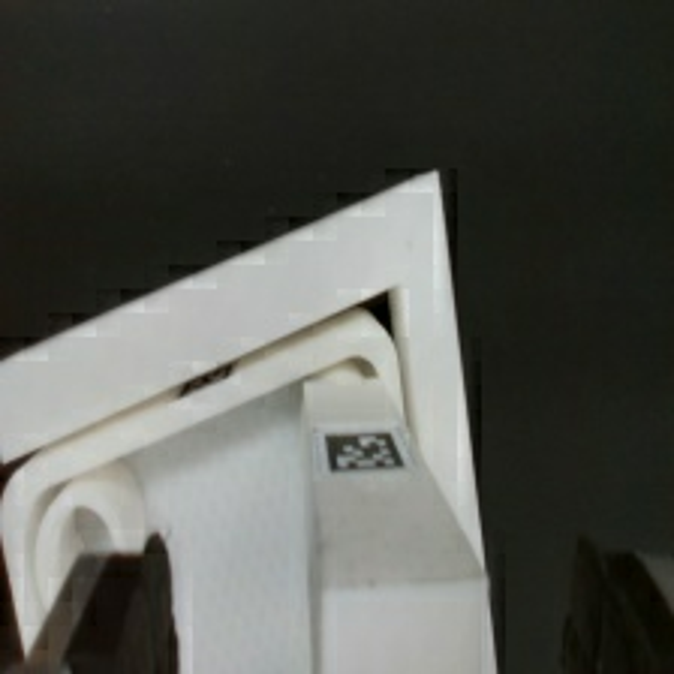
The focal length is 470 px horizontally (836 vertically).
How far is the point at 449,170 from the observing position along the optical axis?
0.683ft

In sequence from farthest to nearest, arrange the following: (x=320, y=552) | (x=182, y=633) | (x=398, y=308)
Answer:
(x=182, y=633) → (x=398, y=308) → (x=320, y=552)

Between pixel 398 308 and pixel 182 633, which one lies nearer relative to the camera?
pixel 398 308

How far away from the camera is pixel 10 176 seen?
0.191m

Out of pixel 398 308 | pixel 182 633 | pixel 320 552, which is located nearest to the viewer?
pixel 320 552

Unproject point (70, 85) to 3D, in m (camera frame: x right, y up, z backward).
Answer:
(-0.108, 0.055, -0.190)

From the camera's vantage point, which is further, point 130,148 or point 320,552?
point 130,148

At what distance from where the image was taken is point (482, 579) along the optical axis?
86 millimetres

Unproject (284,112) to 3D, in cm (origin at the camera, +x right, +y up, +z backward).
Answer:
(-2.4, 5.2, -19.9)

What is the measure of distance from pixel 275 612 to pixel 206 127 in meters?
0.123

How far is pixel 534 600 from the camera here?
22.8 centimetres

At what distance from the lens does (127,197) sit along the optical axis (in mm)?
196

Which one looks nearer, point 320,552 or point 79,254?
point 320,552

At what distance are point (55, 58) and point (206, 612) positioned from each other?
0.469ft

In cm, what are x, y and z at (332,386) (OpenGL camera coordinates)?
(-0.4, -1.2, -17.8)

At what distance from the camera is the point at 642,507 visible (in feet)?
0.756

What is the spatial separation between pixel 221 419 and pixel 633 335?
19.0 centimetres

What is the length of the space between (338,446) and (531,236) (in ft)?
0.411

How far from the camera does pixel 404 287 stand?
0.599 ft

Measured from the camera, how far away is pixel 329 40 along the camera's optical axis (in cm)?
19.9

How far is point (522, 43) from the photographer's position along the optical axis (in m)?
0.207

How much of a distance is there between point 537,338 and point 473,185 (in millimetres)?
50

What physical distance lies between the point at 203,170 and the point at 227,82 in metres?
0.023
